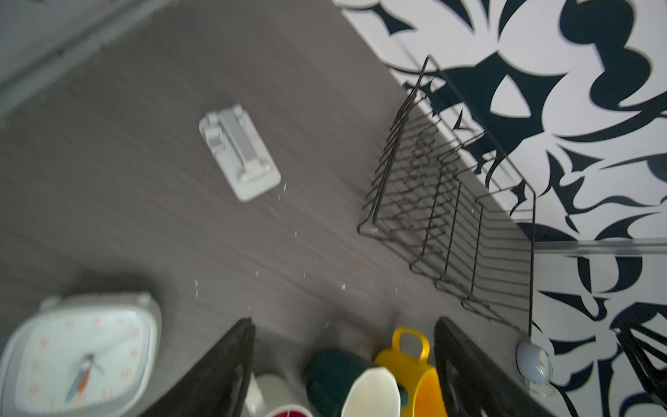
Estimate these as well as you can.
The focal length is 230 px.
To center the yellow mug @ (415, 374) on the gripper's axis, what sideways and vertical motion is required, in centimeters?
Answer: Go 10.4 centimeters to the right and 25.9 centimeters down.
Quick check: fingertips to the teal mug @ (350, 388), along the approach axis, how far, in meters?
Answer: Still 0.071 meters.
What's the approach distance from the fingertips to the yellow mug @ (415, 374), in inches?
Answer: Roughly 4.9 inches.
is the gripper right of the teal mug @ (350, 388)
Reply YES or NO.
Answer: NO
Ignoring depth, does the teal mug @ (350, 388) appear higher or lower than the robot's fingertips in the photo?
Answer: In the photo, the teal mug @ (350, 388) appears lower than the robot's fingertips.
